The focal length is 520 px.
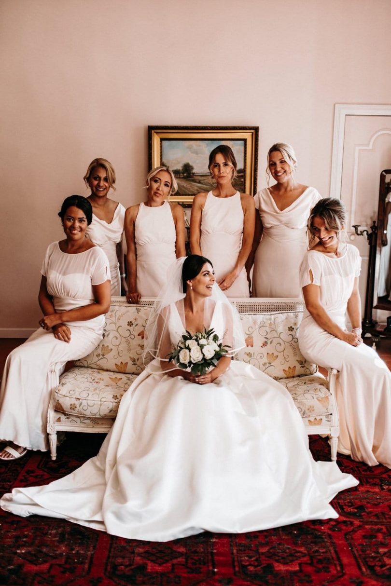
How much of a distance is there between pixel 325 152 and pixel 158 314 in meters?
3.90

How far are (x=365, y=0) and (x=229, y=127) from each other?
2.17 meters

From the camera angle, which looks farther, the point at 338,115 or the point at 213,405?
the point at 338,115

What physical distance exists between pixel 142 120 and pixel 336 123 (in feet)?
7.69

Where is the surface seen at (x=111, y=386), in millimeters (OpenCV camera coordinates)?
(-568, 629, 3521)

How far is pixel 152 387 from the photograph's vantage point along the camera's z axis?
333cm

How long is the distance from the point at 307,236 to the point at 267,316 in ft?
3.51

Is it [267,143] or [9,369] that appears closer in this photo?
[9,369]

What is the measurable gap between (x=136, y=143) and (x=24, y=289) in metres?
2.32

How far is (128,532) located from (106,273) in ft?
6.11

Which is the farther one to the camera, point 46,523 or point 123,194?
point 123,194

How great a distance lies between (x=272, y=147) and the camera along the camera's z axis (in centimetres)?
421

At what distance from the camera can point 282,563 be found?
8.04ft

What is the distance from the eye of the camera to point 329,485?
3047mm

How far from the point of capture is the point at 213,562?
2.45 m

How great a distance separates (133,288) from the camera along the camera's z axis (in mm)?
4555

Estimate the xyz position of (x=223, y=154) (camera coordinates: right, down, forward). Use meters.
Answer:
(0.22, -1.11, 4.17)

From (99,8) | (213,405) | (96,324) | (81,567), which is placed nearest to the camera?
(81,567)

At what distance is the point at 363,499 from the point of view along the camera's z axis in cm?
301

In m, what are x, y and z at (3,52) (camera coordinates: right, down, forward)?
(-2.27, -2.84, 6.17)

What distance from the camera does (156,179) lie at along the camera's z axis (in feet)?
14.5

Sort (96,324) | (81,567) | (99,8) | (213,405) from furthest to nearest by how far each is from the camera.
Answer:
(99,8), (96,324), (213,405), (81,567)

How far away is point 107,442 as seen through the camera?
10.4ft
